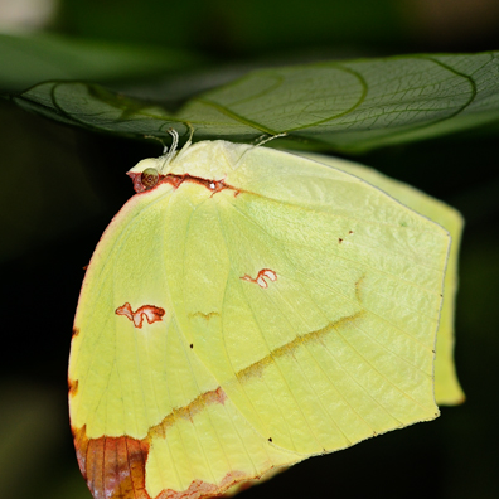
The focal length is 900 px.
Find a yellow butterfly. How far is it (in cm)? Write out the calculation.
Location: (255, 325)
Endpoints: (77, 450), (436, 200)
Apparent size = √((436 − 77)² + (450 − 200)²) = 437 px
Actual size ≈ 4.2 cm
Depth = focal length × actual size / apparent size = 900 × 4.2 / 437 = 8.6 cm
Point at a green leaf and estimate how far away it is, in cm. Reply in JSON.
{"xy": [329, 101], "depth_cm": 7.1}
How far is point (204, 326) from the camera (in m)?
0.09
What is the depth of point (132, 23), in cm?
11.8
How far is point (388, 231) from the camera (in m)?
0.09
